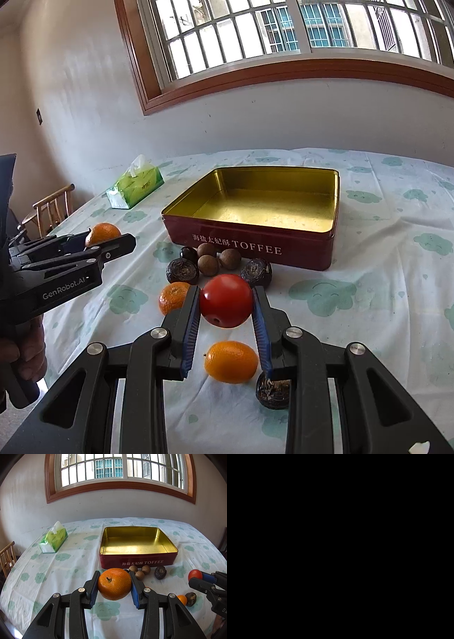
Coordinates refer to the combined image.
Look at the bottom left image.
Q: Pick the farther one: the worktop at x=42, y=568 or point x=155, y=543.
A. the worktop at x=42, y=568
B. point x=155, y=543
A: B.
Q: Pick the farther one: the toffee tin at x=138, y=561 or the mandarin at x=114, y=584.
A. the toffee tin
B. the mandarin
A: A.
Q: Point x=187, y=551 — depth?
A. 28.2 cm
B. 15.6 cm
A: A.
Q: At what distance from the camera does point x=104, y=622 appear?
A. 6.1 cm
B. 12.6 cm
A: B.
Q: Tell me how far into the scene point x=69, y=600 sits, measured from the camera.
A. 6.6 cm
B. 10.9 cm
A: A.
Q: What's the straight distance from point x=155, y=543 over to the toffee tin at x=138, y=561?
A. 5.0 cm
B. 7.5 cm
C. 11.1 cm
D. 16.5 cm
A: D.
